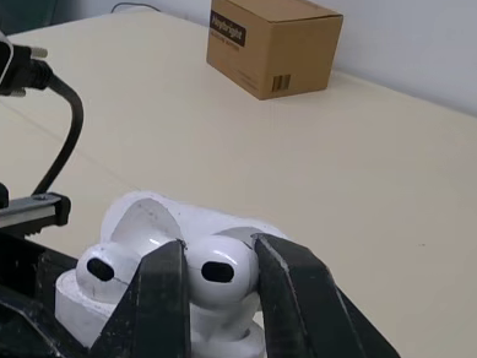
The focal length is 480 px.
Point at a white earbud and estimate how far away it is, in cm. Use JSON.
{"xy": [108, 265], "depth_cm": 11.0}
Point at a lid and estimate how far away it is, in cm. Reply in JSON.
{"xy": [274, 5], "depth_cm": 57.3}
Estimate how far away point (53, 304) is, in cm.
12.2
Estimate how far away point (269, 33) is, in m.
0.53
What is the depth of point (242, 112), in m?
0.55
